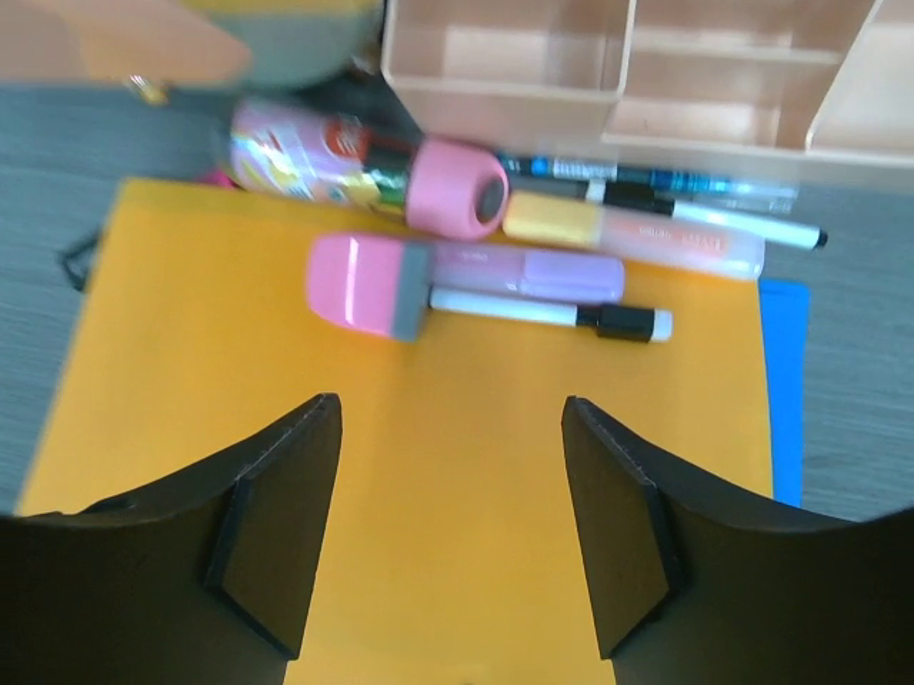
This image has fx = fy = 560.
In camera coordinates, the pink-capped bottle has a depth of 24.6 cm.
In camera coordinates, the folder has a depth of 23.8 cm.
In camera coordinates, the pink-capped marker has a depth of 24.0 cm.
